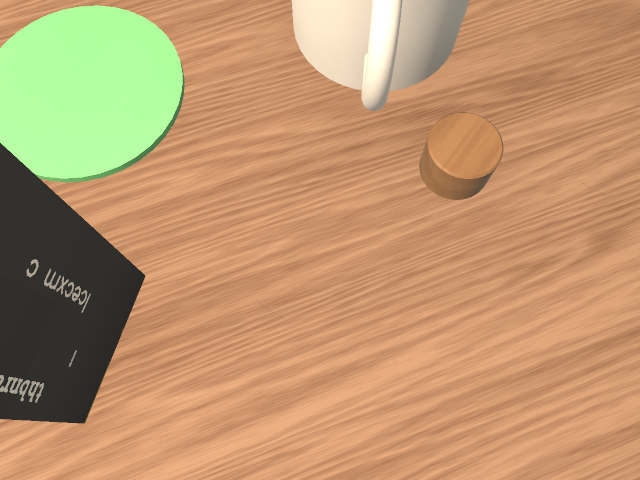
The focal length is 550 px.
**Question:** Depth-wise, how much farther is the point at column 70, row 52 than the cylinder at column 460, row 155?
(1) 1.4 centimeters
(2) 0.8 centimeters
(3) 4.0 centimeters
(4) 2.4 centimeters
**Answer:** 3

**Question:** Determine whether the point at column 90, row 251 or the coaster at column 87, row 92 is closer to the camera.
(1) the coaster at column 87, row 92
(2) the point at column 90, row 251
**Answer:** 2

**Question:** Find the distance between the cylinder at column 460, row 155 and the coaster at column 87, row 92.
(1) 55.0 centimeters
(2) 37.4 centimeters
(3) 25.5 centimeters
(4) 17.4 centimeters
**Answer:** 4

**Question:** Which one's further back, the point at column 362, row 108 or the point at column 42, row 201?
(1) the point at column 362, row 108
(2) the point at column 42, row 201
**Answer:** 1

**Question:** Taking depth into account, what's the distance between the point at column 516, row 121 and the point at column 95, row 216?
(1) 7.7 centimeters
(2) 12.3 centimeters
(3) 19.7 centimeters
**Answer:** 3

